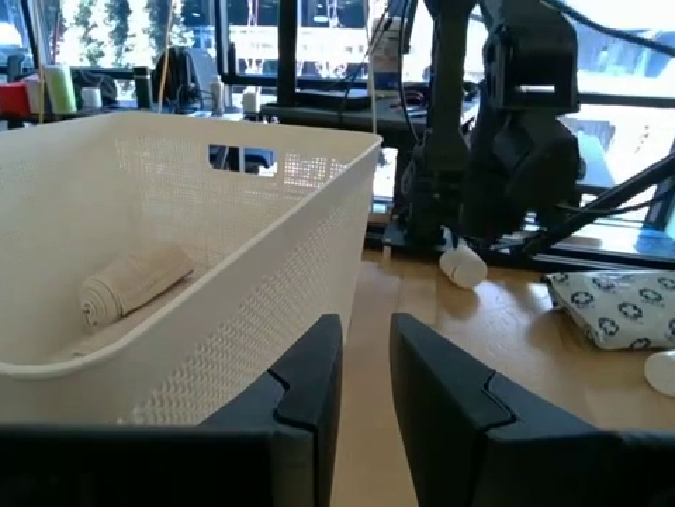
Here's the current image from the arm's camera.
does point 197,300 sit further than 7cm away from the lens
[a] No [b] Yes
Answer:
b
what is distance of point 260,45 to the camera
[a] 156cm [b] 315cm [c] 638cm [d] 1290cm
Answer:
b
hey which is further back, point 213,35 or point 44,135
[a] point 44,135 [b] point 213,35
Answer:
b
How far from the camera would you say point 594,142 is?
[a] 35cm [b] 124cm [c] 54cm [d] 82cm
Answer:
b
Identify whichever of point 515,331 and point 426,273 lies farther from the camera.
[a] point 515,331 [b] point 426,273
Answer:
b
How far are point 515,331 and point 213,35 from each other?
[a] 325cm [b] 99cm [c] 179cm
Answer:
a
